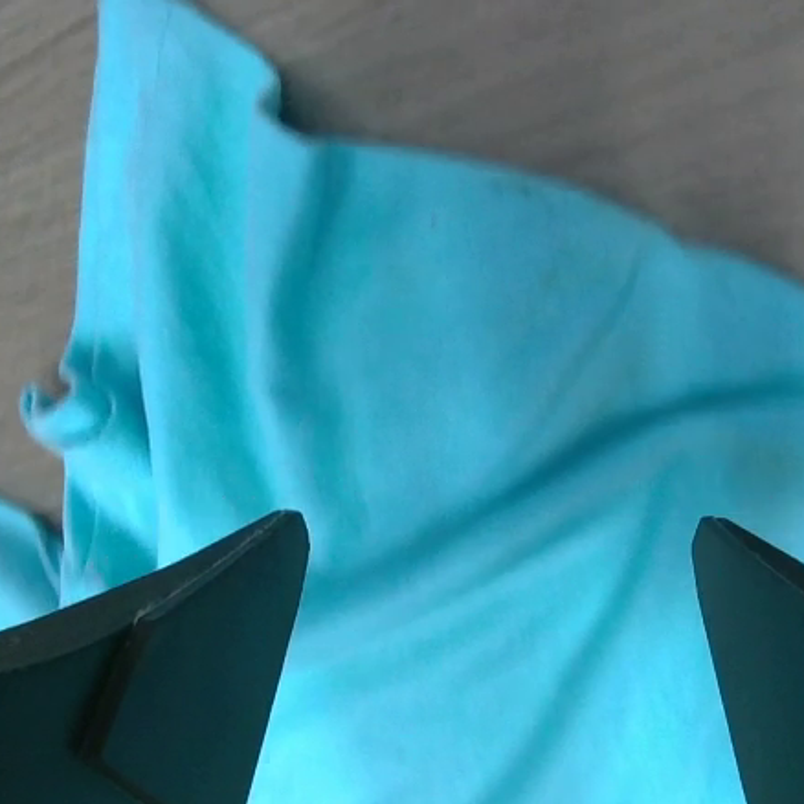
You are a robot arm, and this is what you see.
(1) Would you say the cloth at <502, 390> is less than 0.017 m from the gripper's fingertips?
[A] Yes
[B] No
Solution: [B] No
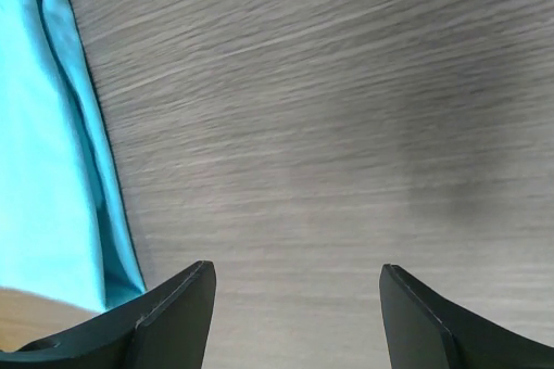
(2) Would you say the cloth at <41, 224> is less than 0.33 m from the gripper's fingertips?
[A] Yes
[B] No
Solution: [A] Yes
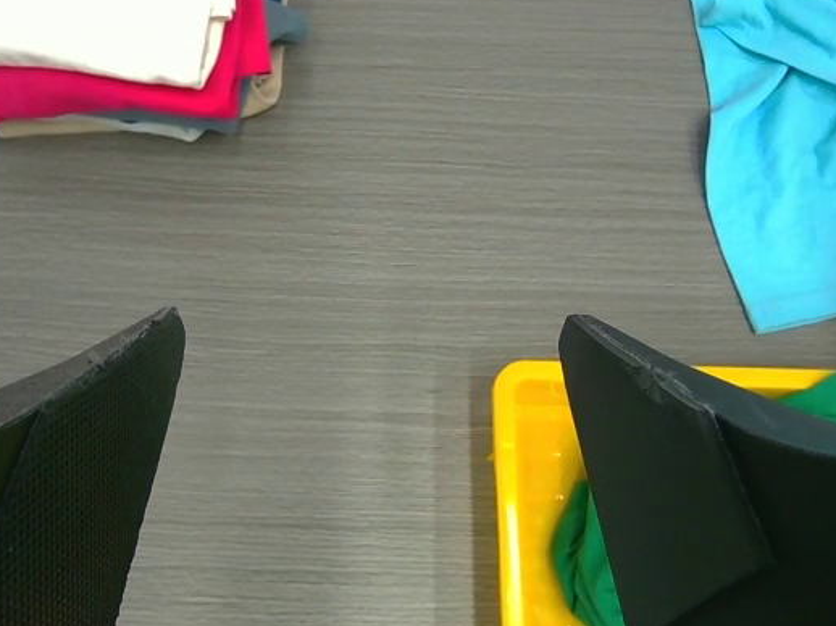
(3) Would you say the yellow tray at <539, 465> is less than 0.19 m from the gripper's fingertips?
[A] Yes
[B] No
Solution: [B] No
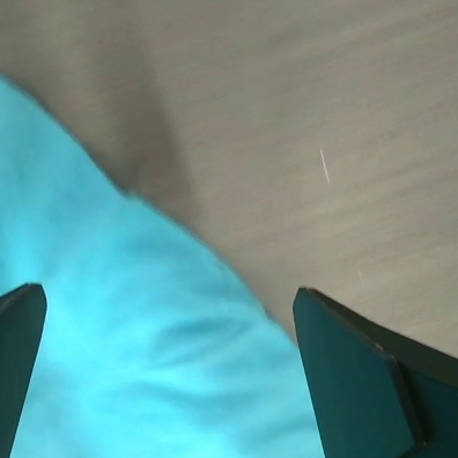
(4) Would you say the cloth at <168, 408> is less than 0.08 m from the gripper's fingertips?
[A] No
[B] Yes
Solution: [A] No
